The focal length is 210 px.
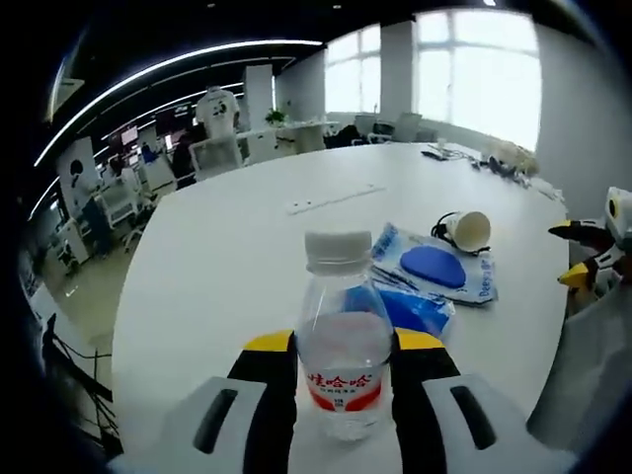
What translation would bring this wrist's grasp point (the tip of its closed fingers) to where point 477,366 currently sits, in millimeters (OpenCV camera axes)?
(169, 96, 50)

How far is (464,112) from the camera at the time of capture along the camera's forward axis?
1749 mm

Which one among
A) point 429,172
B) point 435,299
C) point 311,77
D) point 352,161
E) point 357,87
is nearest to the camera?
point 435,299

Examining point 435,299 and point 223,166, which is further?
point 223,166

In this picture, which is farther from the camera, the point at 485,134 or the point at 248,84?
the point at 248,84

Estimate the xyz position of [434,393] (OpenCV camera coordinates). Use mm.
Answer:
(32, 50, 51)

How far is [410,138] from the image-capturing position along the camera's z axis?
6.129 feet

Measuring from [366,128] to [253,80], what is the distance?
3.94 metres

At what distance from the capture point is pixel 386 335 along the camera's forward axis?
0.10 metres

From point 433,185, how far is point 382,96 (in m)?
2.92

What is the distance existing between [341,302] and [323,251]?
25mm

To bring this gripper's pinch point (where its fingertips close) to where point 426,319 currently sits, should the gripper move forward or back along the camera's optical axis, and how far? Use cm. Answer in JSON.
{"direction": "forward", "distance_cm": 8.5}

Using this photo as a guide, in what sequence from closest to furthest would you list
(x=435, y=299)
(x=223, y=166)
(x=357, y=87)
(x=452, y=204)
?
(x=435, y=299), (x=452, y=204), (x=223, y=166), (x=357, y=87)

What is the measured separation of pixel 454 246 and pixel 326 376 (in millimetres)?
332

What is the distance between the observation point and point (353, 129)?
242.3 cm

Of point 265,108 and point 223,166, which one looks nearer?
point 223,166

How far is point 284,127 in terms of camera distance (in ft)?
9.26

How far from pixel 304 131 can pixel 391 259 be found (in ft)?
12.30

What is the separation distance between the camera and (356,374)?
0.300 ft

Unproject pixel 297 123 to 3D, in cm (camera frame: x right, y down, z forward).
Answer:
(-67.4, -203.8, 309.7)

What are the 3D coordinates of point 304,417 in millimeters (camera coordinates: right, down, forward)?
(-32, 170, 151)

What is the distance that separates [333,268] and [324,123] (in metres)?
3.46

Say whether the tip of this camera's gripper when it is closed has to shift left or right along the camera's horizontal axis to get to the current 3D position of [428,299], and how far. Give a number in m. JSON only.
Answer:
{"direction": "right", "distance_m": 0.121}

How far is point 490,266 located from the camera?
0.28 metres

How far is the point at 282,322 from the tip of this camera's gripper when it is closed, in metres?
0.15

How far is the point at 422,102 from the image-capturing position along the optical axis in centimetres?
216.0

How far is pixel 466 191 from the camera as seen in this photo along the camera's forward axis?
0.61 metres
